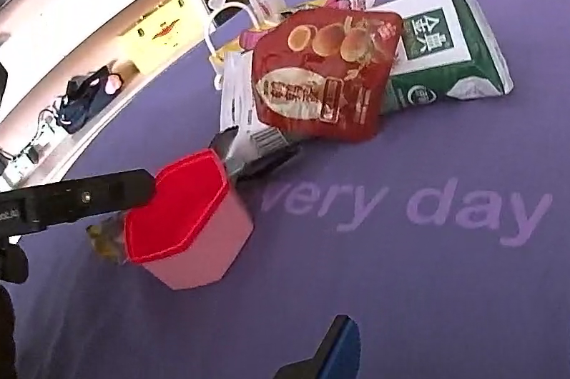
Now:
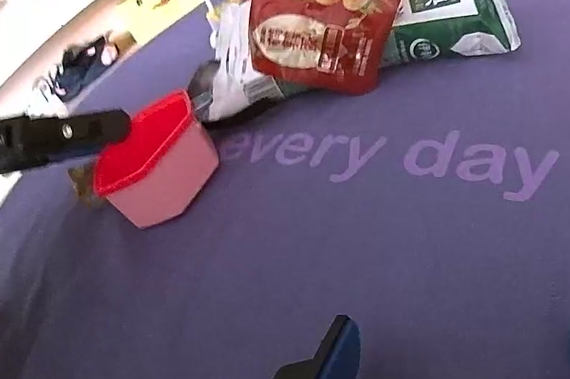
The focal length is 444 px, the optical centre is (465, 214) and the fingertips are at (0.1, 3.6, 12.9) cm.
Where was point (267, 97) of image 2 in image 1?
[275, 149]
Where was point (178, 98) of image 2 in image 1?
[203, 159]
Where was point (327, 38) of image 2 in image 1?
[327, 89]
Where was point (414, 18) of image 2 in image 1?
[410, 65]
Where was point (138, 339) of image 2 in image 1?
out of view
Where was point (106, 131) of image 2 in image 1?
[129, 194]
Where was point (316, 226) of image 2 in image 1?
[327, 275]
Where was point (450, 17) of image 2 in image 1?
[444, 64]
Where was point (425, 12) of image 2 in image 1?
[421, 59]
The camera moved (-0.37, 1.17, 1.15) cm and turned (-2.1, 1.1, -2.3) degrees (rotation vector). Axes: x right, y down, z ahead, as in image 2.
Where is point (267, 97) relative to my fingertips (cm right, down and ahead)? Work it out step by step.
In image 1: (275, 149)
Lens distortion: too large to triangulate
Depth ≈ 21.1 cm
Right of the camera ≈ -10.4 cm
Down from the camera ≈ -6.2 cm
Offset = (right, down, depth) − fingertips = (-10.4, -6.2, 21.1) − (0.1, 3.6, 12.9) = (-10.5, -9.8, 8.2) cm
Between the fingers? no
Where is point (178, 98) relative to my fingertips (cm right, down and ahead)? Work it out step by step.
In image 1: (203, 159)
Lens distortion: too large to triangulate
Depth ≈ 18.3 cm
Right of the camera ≈ -14.4 cm
Down from the camera ≈ -5.8 cm
Offset = (right, down, depth) − fingertips = (-14.4, -5.8, 18.3) − (0.1, 3.6, 12.9) = (-14.5, -9.4, 5.4) cm
Between the fingers? no
